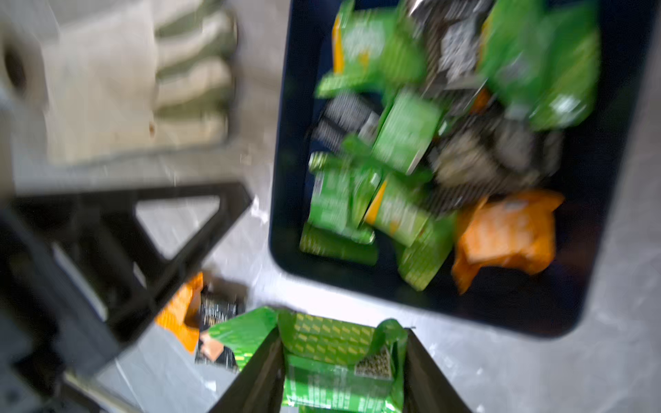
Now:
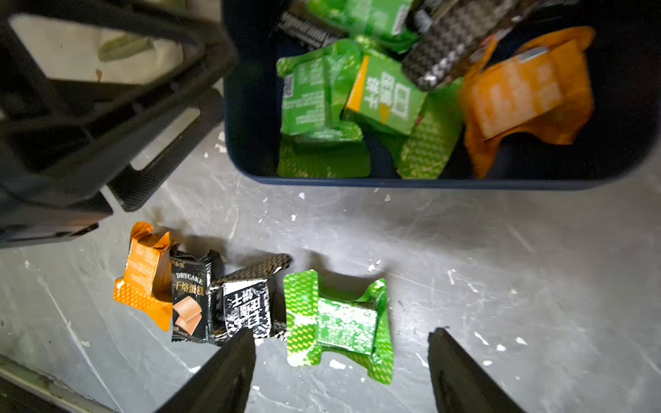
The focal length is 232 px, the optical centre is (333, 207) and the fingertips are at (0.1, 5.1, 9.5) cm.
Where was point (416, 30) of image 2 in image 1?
[428, 164]
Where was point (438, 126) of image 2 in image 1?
[433, 242]
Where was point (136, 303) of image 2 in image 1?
[166, 324]
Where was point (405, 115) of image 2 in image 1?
[408, 232]
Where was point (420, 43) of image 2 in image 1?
[429, 183]
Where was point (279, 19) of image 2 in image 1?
[316, 131]
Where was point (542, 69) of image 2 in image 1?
[520, 218]
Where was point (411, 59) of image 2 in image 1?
[420, 194]
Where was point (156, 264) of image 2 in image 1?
[189, 299]
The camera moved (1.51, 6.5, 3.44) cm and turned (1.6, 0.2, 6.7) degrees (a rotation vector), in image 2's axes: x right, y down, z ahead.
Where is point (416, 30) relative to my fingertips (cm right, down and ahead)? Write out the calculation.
Same point in image 1: (428, 164)
Lens distortion: small
Without the rotation = (428, 164) rotated by (-1.6, -0.2, -6.7) degrees = (421, 160)
Shift in y = 160 − 30 = 130 px
Pixels from centre = 160 − 207 = -47 px
Depth = (focal length × move down − pixels from centre × move ahead) / shift = (232 × 6.5 − (-47) × 3.44) / 130 = (1508 − (-161.68)) / 130 = 1669.68 / 130 = 12.8 cm
Right of the camera ≈ 4.6 cm
Down from the camera ≈ -9.1 cm
Offset = (right, down, depth) − fingertips = (4.6, -9.1, 12.8) − (0.1, 5.1, 9.5) = (4.5, -14.2, 3.3) cm
Between the fingers? no
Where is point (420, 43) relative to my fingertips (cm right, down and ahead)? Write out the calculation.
Same point in image 1: (429, 183)
Lens distortion: small
Without the rotation = (429, 183) rotated by (-1.6, -0.2, -6.7) degrees = (425, 179)
Shift in y = 179 − 43 = 136 px
Pixels from centre = 179 − 207 = -28 px
Depth = (focal length × move down − pixels from centre × move ahead) / shift = (232 × 6.5 − (-28) × 3.44) / 136 = (1508 − (-96.32)) / 136 = 1604.32 / 136 = 11.8 cm
Right of the camera ≈ 4.4 cm
Down from the camera ≈ -7.8 cm
Offset = (right, down, depth) − fingertips = (4.4, -7.8, 11.8) − (0.1, 5.1, 9.5) = (4.3, -12.9, 2.3) cm
Between the fingers? no
